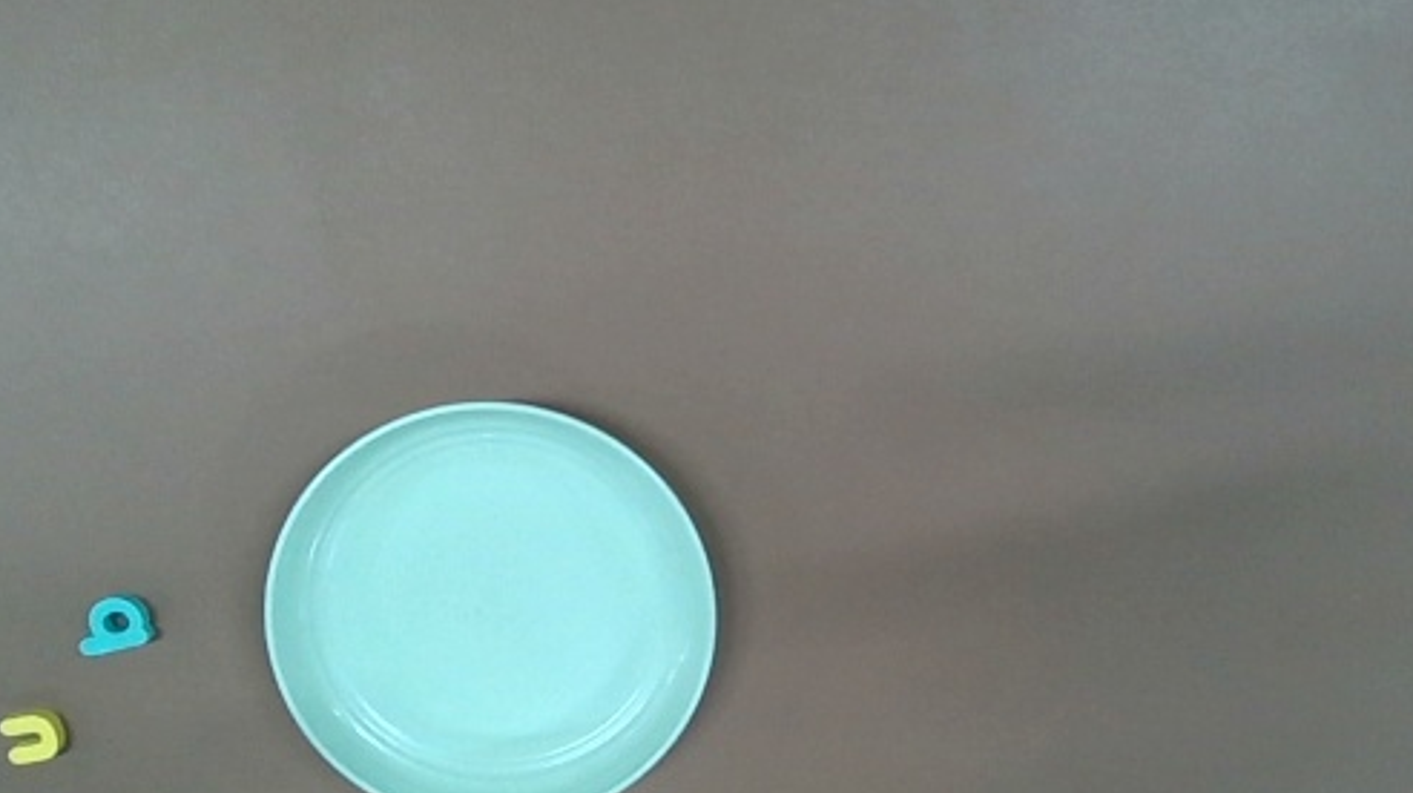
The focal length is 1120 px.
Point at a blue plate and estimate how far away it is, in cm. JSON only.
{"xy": [489, 604], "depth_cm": 51.4}
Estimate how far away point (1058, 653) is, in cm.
53.5
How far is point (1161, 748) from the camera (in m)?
0.549
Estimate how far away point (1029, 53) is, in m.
0.475
